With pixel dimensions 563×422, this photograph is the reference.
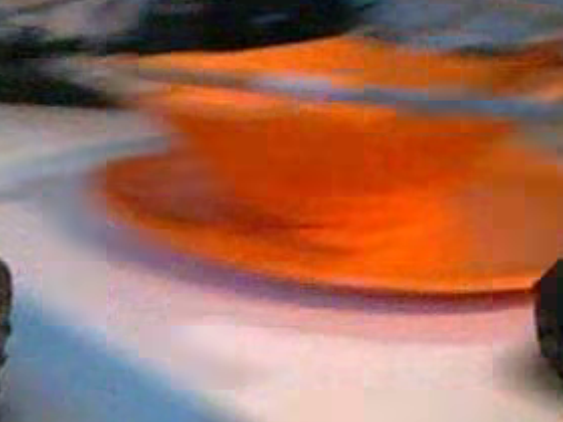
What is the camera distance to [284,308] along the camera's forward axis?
0.268 metres

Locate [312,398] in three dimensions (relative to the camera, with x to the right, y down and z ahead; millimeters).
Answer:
(8, 50, 218)

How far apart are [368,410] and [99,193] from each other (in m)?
0.160

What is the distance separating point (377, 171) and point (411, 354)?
0.073 metres

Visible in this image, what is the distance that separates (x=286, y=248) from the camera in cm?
30.3

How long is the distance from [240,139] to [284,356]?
8.8 cm

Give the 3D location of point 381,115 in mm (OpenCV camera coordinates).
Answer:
(32, -31, 260)

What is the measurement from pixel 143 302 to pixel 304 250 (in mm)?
65

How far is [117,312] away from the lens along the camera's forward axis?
26.5cm

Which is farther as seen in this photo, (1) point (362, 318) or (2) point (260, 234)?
(2) point (260, 234)

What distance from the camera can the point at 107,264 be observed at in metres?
0.302

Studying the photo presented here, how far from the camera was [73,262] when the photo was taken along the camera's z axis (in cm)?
30.4

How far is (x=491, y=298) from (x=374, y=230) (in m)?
0.058

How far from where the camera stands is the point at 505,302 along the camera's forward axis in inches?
10.67

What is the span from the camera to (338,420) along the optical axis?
0.208 metres

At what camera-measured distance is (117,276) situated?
29.2 cm

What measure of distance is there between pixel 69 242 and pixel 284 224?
8.8 cm

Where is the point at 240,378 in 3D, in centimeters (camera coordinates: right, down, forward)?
(-1.2, 4.7, 22.7)

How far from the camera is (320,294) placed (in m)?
0.278
